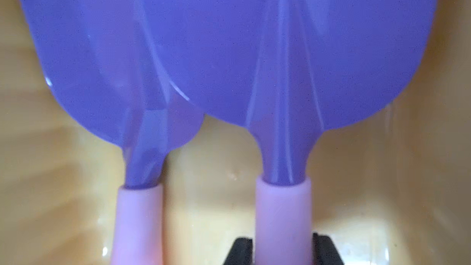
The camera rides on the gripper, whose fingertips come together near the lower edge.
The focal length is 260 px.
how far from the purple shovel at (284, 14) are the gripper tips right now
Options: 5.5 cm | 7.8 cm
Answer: 7.8 cm
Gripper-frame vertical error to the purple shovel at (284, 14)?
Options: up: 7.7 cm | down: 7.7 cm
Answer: up: 7.7 cm
